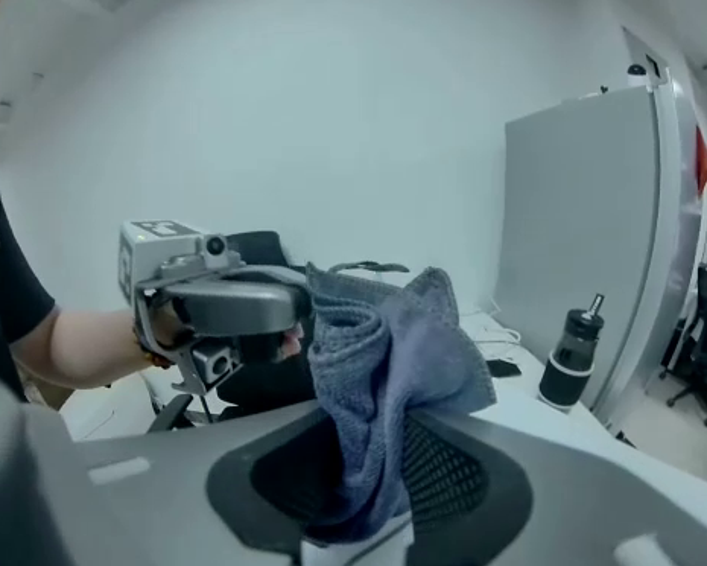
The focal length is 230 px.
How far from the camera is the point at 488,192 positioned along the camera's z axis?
77.1cm

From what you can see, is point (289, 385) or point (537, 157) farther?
point (289, 385)

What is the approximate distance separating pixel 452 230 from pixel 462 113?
17.98 inches

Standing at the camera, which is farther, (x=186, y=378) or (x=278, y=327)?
(x=186, y=378)

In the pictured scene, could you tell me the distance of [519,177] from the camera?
600 mm

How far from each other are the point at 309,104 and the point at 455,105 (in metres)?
0.537

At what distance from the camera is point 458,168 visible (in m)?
0.754

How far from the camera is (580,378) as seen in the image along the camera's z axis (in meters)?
0.278

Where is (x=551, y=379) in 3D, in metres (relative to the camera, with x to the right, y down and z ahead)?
(0.377, 0.187, 0.327)

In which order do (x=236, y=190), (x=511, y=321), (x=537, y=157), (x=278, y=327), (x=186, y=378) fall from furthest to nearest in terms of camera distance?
(x=236, y=190)
(x=511, y=321)
(x=537, y=157)
(x=186, y=378)
(x=278, y=327)

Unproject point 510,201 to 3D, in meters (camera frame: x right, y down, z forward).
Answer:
(0.533, -0.287, 0.661)

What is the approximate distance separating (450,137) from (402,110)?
0.204 metres

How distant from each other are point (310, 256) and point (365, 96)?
2.075ft

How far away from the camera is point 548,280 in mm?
546

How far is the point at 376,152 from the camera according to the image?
76.1 centimetres

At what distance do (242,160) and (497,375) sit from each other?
1.119 meters

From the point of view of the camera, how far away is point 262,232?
81.6 cm

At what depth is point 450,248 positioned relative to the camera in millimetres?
850

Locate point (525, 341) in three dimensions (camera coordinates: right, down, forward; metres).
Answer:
(0.590, 0.202, 0.650)

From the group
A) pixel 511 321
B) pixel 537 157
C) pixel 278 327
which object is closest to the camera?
pixel 278 327

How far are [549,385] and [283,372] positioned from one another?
894 mm

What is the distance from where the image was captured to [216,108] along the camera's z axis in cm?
72.9

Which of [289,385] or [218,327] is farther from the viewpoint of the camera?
[289,385]
